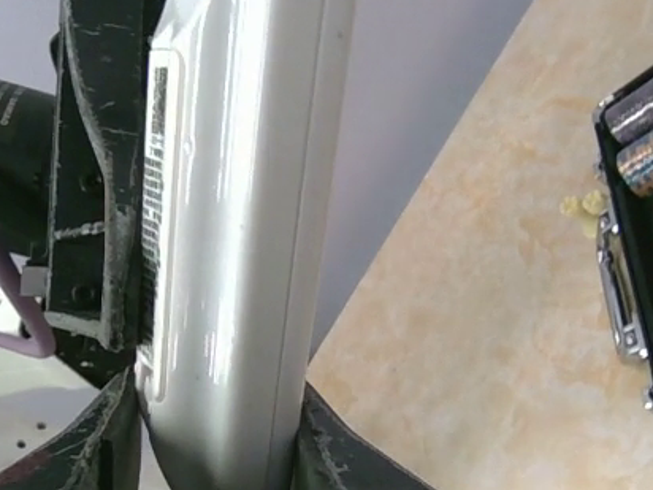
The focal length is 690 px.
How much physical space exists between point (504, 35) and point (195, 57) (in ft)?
2.557

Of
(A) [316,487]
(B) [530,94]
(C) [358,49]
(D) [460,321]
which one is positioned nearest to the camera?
(A) [316,487]

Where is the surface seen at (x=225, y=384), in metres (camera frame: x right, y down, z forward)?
(-0.015, 0.021, 0.101)

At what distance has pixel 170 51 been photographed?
0.102 m

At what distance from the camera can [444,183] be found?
744mm

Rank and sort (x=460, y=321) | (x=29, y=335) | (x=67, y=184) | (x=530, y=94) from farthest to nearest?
(x=530, y=94) → (x=460, y=321) → (x=29, y=335) → (x=67, y=184)

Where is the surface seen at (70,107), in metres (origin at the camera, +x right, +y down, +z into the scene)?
(-0.070, -0.038, 0.182)

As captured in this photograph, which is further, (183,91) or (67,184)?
(67,184)

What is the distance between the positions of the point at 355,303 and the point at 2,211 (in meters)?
0.557

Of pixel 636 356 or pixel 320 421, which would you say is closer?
pixel 320 421

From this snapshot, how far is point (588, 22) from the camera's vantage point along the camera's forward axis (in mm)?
665

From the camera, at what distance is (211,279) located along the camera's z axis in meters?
0.098

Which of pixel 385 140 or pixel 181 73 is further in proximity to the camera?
pixel 385 140

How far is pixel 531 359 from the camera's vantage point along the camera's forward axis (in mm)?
537

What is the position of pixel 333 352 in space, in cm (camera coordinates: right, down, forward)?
(0.6, 12.2, 77.7)

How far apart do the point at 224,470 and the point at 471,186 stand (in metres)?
0.624

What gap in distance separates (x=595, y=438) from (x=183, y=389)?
1.373 feet

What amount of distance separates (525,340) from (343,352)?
0.253 meters

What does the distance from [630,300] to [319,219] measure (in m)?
0.423

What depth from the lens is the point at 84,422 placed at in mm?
106

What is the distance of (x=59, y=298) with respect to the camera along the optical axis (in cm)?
17.0

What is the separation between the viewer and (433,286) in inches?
26.65

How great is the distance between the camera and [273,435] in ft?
0.345
